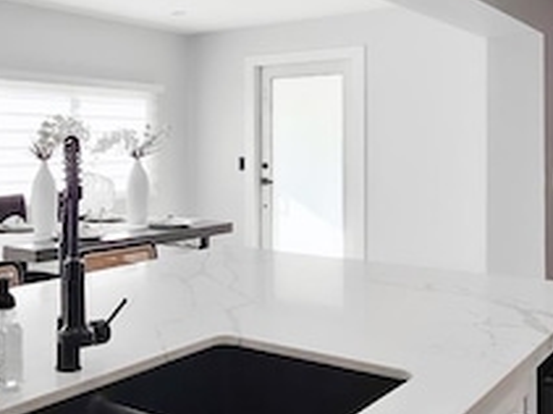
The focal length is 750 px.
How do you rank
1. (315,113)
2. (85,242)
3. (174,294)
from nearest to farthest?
(174,294)
(85,242)
(315,113)

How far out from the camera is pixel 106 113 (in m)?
6.30

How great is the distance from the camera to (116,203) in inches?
187

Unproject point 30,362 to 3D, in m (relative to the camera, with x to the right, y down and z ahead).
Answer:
(-0.42, 0.26, 1.20)

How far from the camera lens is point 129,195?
4.22m

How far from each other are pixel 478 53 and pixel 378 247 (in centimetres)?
168

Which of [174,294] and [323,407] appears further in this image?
[174,294]

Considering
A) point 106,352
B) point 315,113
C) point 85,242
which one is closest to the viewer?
point 106,352

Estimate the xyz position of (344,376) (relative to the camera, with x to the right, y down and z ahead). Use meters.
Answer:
(0.11, 0.31, 1.38)

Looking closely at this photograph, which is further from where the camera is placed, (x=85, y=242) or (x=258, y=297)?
(x=85, y=242)

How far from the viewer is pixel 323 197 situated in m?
6.73

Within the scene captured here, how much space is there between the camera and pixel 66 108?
19.3 feet

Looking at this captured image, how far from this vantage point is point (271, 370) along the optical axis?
4.85 ft

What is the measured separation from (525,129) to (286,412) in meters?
3.88

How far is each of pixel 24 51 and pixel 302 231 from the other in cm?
288

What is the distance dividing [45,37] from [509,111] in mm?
3345

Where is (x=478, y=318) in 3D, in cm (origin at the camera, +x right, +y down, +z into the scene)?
(41, 24, 171)

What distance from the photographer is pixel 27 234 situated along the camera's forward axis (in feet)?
13.4

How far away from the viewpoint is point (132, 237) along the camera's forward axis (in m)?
3.91

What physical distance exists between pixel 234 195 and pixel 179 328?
216 inches

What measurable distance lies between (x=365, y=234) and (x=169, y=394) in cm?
525

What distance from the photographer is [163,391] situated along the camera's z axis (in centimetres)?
136

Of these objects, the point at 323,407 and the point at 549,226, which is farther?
the point at 549,226
